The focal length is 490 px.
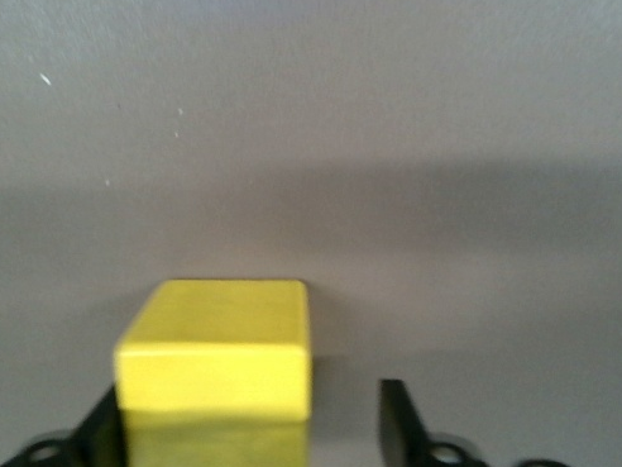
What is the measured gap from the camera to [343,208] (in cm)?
16.5

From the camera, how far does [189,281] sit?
0.168m

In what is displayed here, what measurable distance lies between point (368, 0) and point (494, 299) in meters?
0.109

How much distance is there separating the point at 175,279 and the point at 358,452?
9.8 cm

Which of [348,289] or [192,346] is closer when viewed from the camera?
[192,346]

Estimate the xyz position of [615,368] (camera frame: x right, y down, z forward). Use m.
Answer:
(0.113, 0.050, 0.184)

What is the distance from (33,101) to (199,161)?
0.184 feet

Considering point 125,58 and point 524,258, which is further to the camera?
point 524,258

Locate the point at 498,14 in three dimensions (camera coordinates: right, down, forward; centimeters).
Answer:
(5.8, -6.8, 15.0)

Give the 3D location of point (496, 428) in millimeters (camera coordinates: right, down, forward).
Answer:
(71, 75, 190)

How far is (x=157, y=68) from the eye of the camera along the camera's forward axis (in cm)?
15.1

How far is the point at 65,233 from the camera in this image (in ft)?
0.540

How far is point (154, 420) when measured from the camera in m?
0.129

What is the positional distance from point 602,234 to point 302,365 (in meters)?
0.116

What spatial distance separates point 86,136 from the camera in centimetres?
15.6

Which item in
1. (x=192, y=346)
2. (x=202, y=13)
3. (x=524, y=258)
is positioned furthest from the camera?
(x=524, y=258)

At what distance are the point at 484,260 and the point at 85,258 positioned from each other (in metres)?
0.139

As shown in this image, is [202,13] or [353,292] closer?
[202,13]

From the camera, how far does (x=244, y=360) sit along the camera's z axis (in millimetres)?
125

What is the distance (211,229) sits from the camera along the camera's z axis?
0.166 metres

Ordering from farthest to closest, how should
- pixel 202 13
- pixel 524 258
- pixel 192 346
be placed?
pixel 524 258 > pixel 202 13 > pixel 192 346

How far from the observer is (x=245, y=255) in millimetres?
169

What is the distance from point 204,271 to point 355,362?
6.4 centimetres
